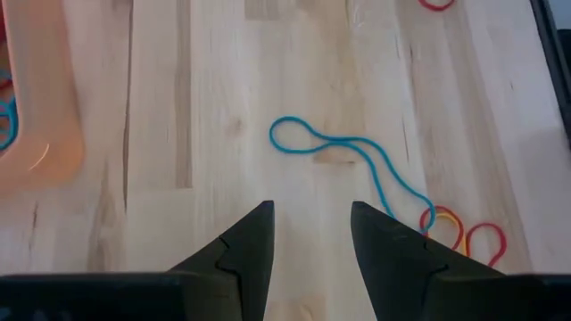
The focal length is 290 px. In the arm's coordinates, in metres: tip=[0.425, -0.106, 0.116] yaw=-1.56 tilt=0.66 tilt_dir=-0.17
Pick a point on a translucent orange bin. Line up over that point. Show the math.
Translucent orange bin: pixel (45, 81)
Where the gripper would land: (282, 231)
Gap right in the picture ≈ -0.145 m
Gap up in the picture ≈ 0.080 m
Picture right, in the arm's axes = (cos(yaw), sin(yaw)) = (cos(-1.56), sin(-1.56)) = (0.011, -1.000)
Picture up, in the arm's axes = (-sin(yaw), cos(yaw)) = (1.000, 0.011)
Move = gap right × picture right + gap up × picture up = -0.145 × (0.011, -1.000) + 0.080 × (1.000, 0.011) = (0.078, 0.146) m
Target = tip + move = (0.425, -0.106) + (0.078, 0.146) = (0.503, 0.040) m
Length of the move = √(0.078² + 0.146²) = 0.166 m
Lined up already (within 0.02 m)? 0.166 ≥ 0.02, so no
